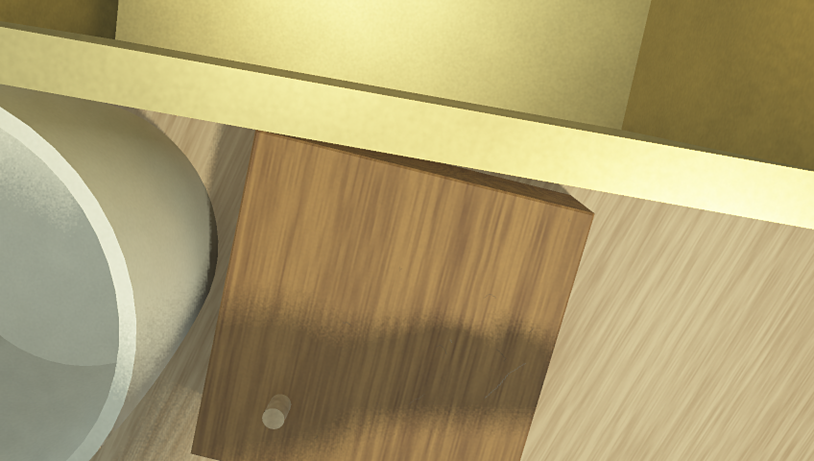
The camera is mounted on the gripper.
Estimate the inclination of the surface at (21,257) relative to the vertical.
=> ~90 deg
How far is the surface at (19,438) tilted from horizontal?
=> ~86 deg
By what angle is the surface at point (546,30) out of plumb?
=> ~90 deg
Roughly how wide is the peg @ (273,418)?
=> ~0.2 in
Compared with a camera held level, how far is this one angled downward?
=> ~79 deg
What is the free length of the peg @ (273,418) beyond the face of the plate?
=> ~0.3 in
